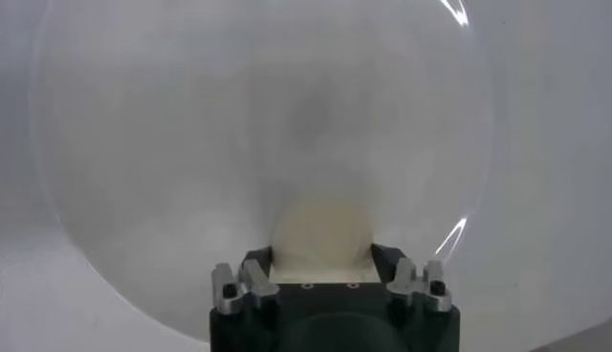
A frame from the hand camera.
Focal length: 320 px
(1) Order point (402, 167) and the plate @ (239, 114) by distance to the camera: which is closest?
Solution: the plate @ (239, 114)
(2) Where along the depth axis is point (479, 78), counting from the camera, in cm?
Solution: roughly 26 centimeters
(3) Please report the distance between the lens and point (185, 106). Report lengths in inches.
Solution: roughly 8 inches
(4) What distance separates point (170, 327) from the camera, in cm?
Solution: roughly 21 centimeters
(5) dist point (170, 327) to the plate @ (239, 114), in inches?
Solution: roughly 6 inches
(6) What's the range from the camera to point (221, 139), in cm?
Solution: roughly 22 centimeters
